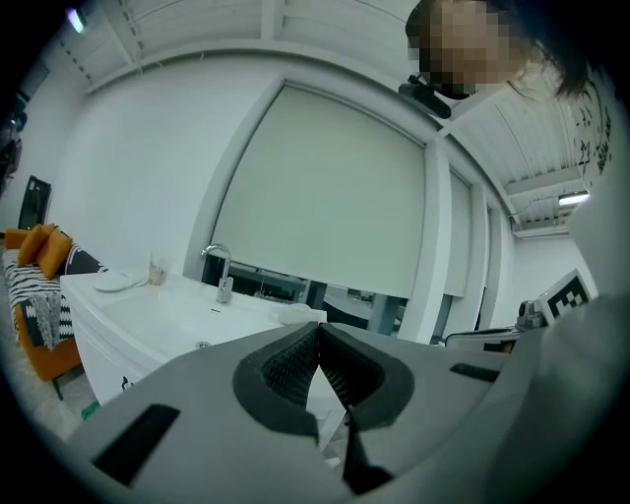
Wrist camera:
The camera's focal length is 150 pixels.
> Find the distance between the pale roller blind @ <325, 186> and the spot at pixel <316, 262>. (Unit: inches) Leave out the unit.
20.0
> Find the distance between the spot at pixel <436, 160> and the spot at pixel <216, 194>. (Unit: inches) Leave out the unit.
73.2
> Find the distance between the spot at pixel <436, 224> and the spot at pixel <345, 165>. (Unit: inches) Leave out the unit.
34.8
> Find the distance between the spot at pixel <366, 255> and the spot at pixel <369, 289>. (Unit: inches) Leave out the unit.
9.7
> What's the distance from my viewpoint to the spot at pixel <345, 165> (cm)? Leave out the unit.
98.9
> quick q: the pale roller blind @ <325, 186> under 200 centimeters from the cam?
Yes.
